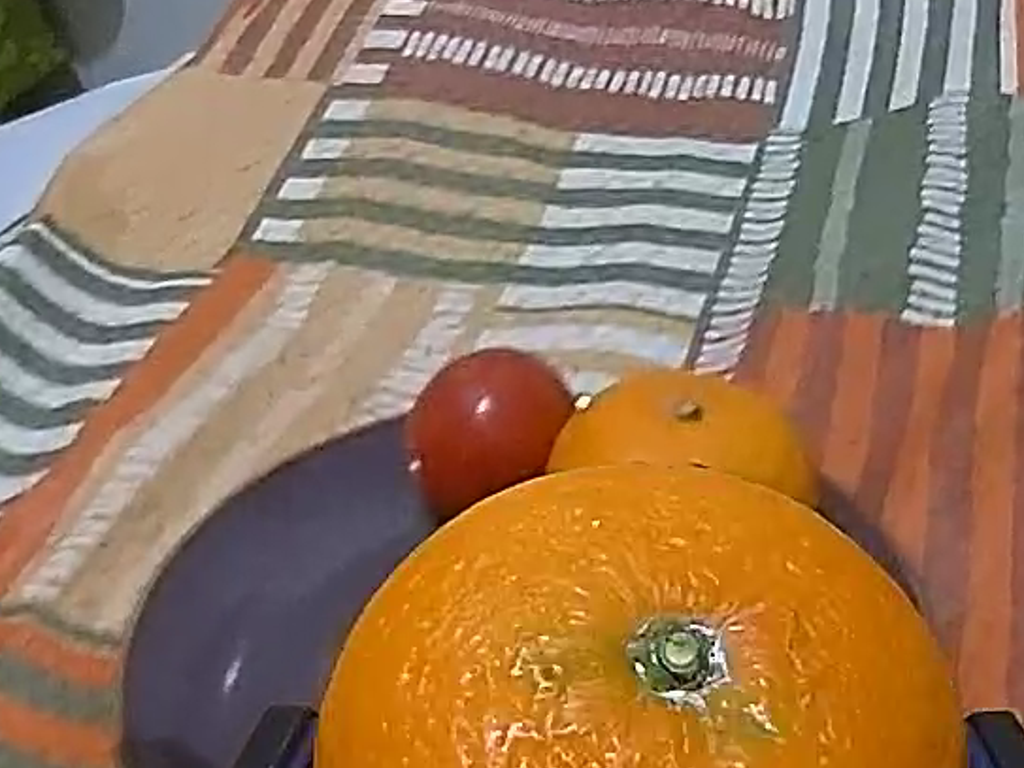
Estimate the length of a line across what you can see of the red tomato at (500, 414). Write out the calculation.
Real size ≈ 4.6 cm
Opposite edges: (410, 460), (564, 383)
Apparent size = √((564 - 410)² + (460 - 383)²) = 172 px
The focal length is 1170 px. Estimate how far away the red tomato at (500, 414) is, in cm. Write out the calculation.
Distance from the camera = focal length × real size / apparent size = 1170 × 4.6 / 172 = 31.3 cm
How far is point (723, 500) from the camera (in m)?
0.108
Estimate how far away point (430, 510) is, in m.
0.314
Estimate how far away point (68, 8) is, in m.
1.521
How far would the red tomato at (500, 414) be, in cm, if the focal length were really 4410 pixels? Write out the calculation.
Distance from the camera = focal length × real size / apparent size = 4410 × 4.6 / 172 = 117.9 cm
